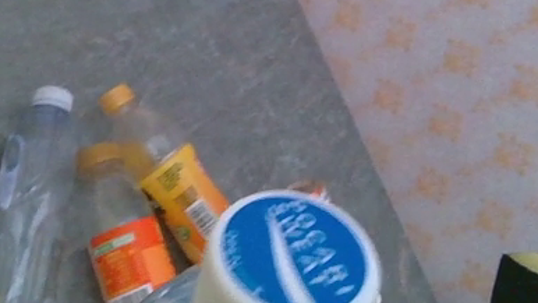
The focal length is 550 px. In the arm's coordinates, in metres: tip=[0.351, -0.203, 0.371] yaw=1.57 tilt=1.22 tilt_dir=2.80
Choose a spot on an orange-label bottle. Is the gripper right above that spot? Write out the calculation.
Orange-label bottle: at (128, 254)
Going straight down, the gripper lands at: (242, 281)
Gap right in the picture ~ 0.144 m, ignoring height (the point only appears left of the landing spot because of the viewpoint)
Gap up in the picture ~ 0.111 m
Picture right, in the arm's axes = (cos(yaw), sin(yaw)) = (cos(1.57), sin(1.57)) = (0.001, 1.000)
Picture up, in the arm's axes = (-sin(yaw), cos(yaw)) = (-1.000, 0.001)
Move = gap right * picture right + gap up * picture up = 0.144 * (0.001, 1.000) + 0.111 * (-1.000, 0.001) = (-0.111, 0.144) m
Target = tip + move = (0.351, -0.203) + (-0.111, 0.144) = (0.240, -0.059) m
Length of the move = sqrt((-0.111)**2 + 0.144**2) = 0.182 m
Lined up (within 0.02 m)? 0.182 >= 0.02, so no
